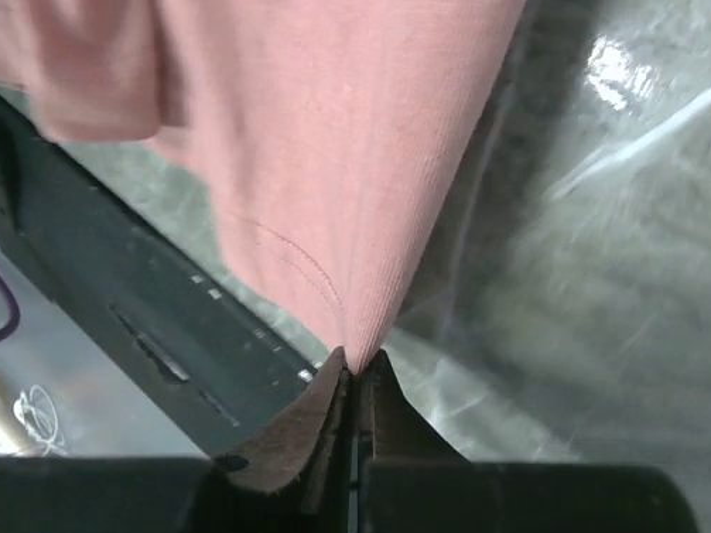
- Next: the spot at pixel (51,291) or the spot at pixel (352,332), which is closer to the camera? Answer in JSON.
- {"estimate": "spot at pixel (352,332)"}
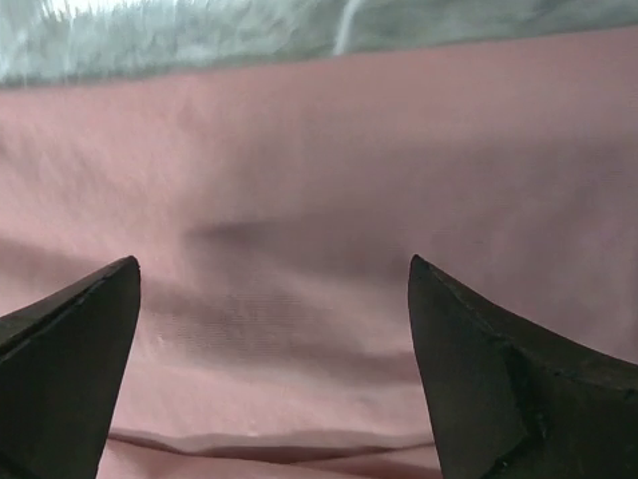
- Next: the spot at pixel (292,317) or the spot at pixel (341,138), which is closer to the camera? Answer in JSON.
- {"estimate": "spot at pixel (341,138)"}
